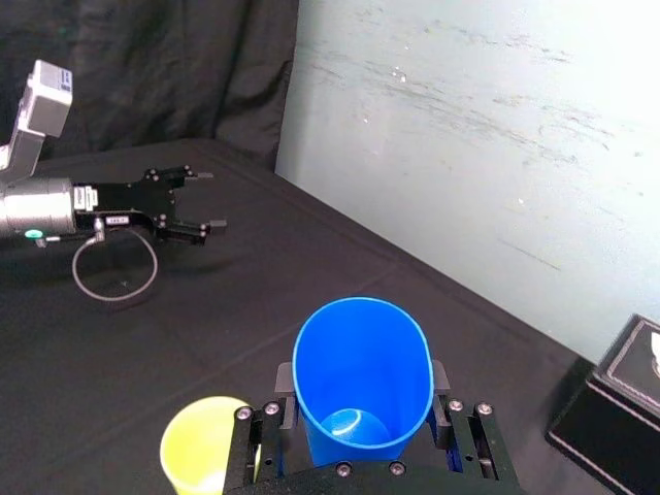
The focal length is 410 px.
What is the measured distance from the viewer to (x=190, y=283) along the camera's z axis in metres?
0.50

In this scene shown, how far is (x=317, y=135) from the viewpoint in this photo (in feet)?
3.57

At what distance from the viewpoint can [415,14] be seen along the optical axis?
0.78m

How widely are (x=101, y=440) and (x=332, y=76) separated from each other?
89.7 centimetres

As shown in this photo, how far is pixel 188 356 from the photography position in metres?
0.41

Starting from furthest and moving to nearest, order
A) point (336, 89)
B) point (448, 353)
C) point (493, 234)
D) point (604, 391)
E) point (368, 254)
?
point (336, 89) > point (493, 234) > point (368, 254) > point (448, 353) > point (604, 391)

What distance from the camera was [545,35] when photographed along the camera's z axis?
628 millimetres

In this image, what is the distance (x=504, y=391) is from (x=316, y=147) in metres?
0.84

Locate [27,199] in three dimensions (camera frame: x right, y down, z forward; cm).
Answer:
(-28.8, -5.1, 37.7)

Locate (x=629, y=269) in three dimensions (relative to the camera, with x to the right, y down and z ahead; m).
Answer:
(0.466, 0.025, 0.635)

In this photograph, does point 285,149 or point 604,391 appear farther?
point 285,149

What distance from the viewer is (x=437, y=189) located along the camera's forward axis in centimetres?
85.7

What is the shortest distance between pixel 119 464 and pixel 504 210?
2.315 feet

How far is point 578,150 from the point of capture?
64.0 cm

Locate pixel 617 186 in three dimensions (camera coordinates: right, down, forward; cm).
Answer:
(43.3, -10.4, 61.5)

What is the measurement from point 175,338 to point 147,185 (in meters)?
0.17

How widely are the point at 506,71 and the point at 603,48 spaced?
0.469 ft

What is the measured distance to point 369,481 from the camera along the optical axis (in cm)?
11.6

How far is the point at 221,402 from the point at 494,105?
676 millimetres

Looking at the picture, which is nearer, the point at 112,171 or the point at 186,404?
the point at 186,404

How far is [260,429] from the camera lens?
0.15m

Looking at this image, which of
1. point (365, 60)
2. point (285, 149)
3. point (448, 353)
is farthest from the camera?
point (285, 149)
